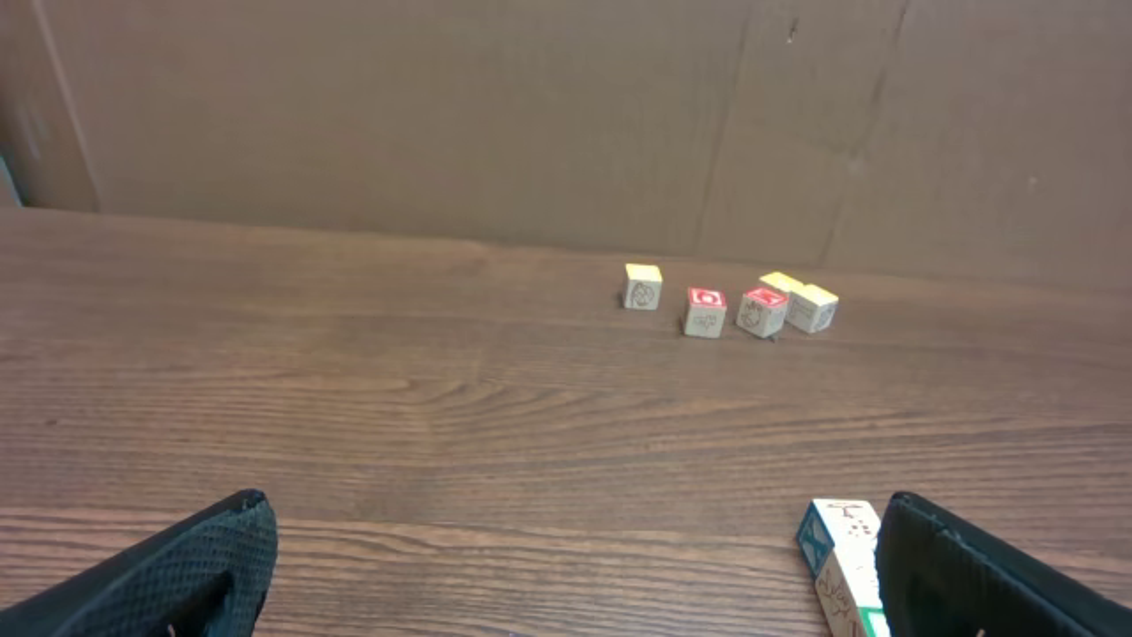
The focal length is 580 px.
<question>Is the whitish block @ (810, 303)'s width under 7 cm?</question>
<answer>Yes.</answer>
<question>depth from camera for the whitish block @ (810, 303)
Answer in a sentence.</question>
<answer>The depth of the whitish block @ (810, 303) is 49.8 cm.</answer>
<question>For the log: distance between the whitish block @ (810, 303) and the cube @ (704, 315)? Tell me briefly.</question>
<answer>Straight-line distance, the whitish block @ (810, 303) to the cube @ (704, 315): 10.0 cm.</answer>
